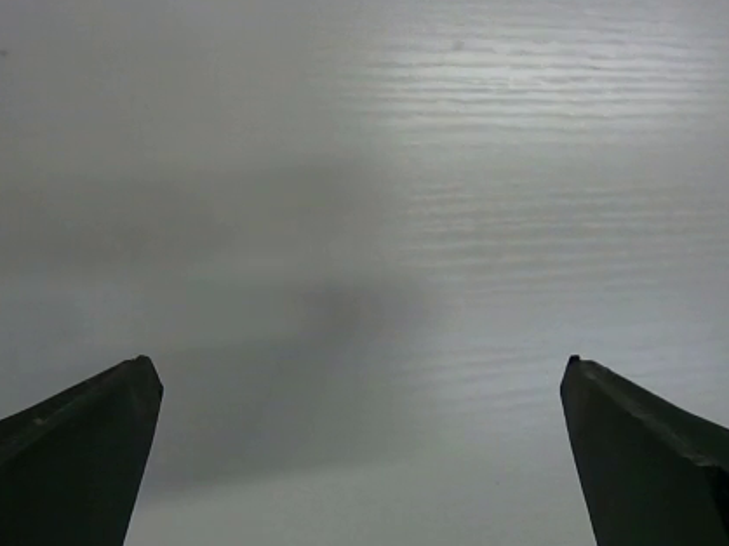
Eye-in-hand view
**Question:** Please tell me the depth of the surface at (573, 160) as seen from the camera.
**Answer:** 0.203 m

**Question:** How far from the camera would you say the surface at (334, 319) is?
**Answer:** 0.205 m

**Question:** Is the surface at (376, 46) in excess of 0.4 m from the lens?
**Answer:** no

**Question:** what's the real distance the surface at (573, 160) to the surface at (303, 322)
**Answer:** 0.094 m

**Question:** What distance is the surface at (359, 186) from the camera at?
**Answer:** 0.196 m

